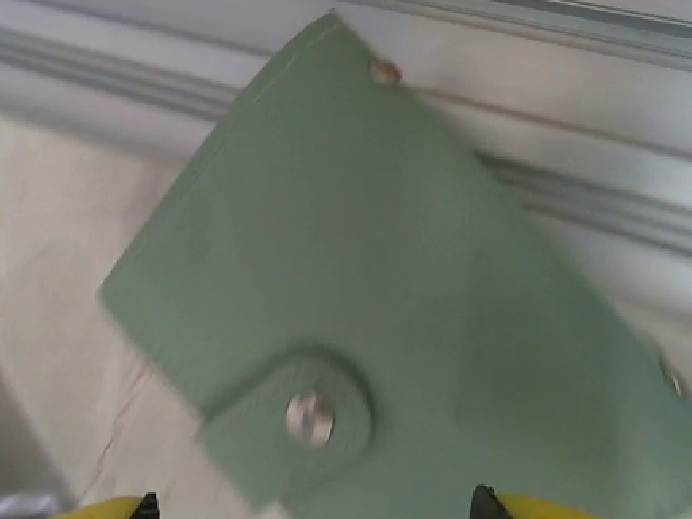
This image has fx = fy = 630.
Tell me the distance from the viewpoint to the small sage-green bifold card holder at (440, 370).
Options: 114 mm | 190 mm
114 mm
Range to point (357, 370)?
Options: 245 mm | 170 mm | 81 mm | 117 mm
117 mm
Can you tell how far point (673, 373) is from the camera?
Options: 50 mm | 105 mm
105 mm
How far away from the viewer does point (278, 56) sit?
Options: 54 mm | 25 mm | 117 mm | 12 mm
117 mm
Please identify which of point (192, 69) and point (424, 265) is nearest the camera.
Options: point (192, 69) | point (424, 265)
point (424, 265)
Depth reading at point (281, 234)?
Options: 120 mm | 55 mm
120 mm
